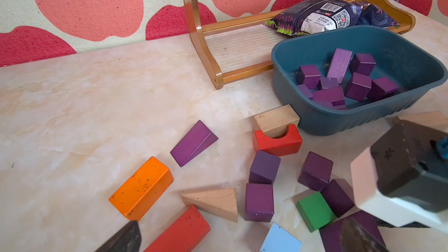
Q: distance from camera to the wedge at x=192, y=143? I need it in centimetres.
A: Roughly 26.6 cm.
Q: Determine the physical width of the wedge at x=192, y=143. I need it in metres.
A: The wedge at x=192, y=143: about 0.031 m.
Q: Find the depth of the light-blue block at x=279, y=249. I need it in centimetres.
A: That's 17.9 cm.
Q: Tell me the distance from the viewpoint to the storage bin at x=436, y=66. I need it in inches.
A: About 11.7 in.
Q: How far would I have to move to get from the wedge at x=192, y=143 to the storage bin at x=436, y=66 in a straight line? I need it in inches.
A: Approximately 14.8 in.
